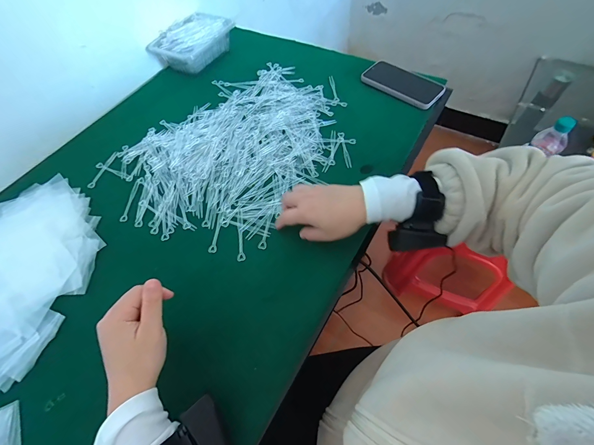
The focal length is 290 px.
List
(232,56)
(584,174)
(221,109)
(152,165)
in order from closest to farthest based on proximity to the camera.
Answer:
(584,174) < (152,165) < (221,109) < (232,56)

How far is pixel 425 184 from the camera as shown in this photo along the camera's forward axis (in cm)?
36.5

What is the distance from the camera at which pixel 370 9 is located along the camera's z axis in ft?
4.278

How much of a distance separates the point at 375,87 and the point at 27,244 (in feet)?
2.158

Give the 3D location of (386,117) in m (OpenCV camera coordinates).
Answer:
(0.166, -0.197, 0.545)

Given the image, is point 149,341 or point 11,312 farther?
point 11,312

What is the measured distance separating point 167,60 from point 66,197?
1.264ft

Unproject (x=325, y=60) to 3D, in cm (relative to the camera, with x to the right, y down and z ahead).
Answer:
(6.4, -36.5, 65.6)

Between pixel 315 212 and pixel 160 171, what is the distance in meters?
0.308

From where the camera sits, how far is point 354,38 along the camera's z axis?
56.06 inches

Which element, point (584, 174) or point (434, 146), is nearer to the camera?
point (584, 174)

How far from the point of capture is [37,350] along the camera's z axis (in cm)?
36.9

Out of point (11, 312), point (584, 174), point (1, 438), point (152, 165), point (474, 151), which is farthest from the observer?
point (474, 151)

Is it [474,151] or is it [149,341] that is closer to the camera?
[149,341]

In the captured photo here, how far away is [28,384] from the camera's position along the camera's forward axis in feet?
1.168

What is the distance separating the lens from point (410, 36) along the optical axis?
1.364 m

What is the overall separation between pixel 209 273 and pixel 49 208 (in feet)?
0.950

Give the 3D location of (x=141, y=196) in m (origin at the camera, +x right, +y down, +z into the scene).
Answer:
(-0.263, -0.044, 0.494)

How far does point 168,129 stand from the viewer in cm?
57.2

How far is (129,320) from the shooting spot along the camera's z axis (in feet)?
0.981

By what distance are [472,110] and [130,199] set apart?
67.72 inches

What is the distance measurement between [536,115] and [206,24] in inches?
42.99

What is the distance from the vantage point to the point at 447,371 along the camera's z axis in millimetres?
245
